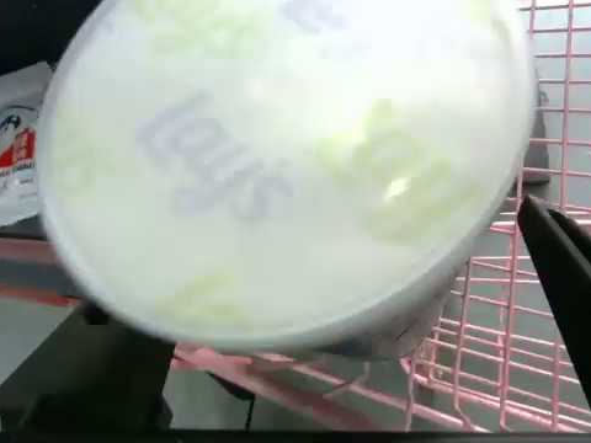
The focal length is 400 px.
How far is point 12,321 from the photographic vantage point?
1.281 metres

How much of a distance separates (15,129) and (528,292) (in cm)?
90.4

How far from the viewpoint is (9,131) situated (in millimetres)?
589

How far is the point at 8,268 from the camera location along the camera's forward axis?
4.024ft

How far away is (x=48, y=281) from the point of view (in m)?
1.145

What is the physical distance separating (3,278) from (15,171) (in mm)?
834

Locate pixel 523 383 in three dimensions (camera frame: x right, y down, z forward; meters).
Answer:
(0.411, 0.292, 0.689)

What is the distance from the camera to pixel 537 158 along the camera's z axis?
83.3 centimetres

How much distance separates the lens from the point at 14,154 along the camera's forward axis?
57.6cm

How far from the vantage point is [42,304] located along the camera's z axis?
123.8 centimetres

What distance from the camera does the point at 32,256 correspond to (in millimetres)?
590

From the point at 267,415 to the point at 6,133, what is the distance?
68.6cm

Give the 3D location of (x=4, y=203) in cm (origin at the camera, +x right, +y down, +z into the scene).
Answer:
(-39.3, -2.4, 58.0)

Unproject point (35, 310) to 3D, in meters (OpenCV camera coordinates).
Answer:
(-0.760, 0.263, 1.245)

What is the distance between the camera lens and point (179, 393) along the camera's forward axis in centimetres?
97.6
